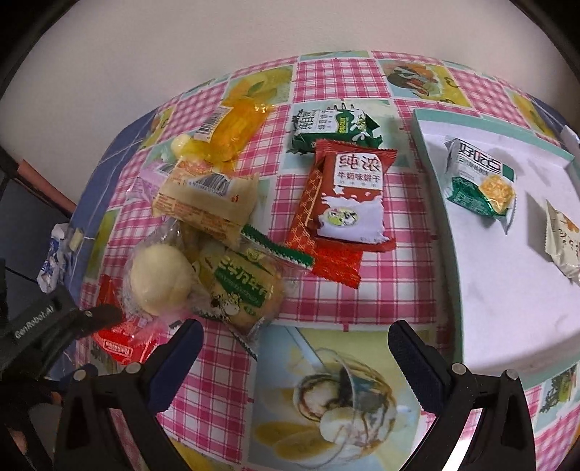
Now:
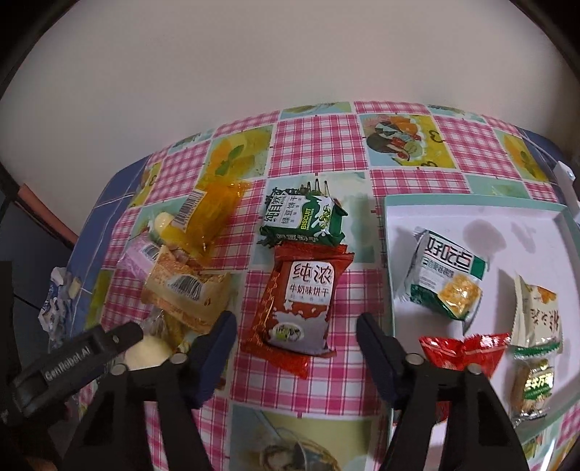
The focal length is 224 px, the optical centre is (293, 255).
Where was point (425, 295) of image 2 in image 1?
[466, 189]
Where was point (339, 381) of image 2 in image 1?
[390, 282]
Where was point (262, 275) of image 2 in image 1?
[295, 178]
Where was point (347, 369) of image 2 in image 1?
[397, 268]
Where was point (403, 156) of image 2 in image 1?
[422, 92]
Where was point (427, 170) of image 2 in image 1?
[446, 105]
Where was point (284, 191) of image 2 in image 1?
[310, 111]
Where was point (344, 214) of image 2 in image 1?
[376, 126]
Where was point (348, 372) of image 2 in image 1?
[398, 271]
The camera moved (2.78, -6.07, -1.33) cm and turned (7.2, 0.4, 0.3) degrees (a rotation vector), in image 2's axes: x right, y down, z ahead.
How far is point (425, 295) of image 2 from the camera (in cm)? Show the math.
Match in image 1: (466, 189)
Lens distortion: too large to triangulate
Depth ≈ 13.6 cm
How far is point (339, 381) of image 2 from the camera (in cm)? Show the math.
Match in image 1: (390, 282)
Lens distortion: too large to triangulate
Depth ≈ 14.5 cm
